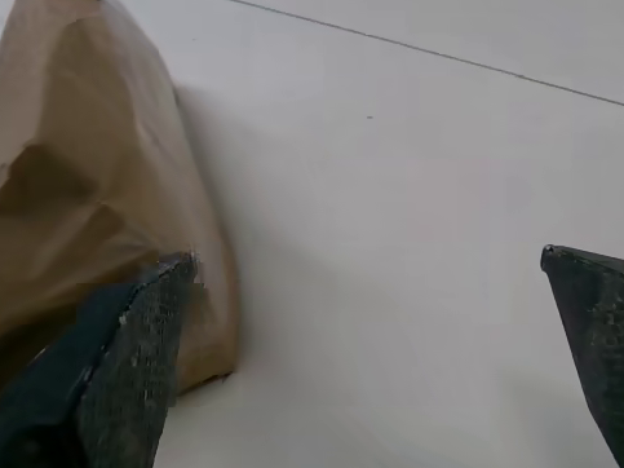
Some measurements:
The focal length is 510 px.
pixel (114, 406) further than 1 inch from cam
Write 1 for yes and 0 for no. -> 1
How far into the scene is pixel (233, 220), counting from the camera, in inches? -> approximately 9.4 inches
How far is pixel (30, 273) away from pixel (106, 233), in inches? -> approximately 0.7 inches
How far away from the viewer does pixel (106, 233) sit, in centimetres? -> approximately 11.9 centimetres
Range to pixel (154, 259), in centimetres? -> approximately 12.5 centimetres
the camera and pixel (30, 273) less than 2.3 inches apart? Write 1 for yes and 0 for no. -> 0
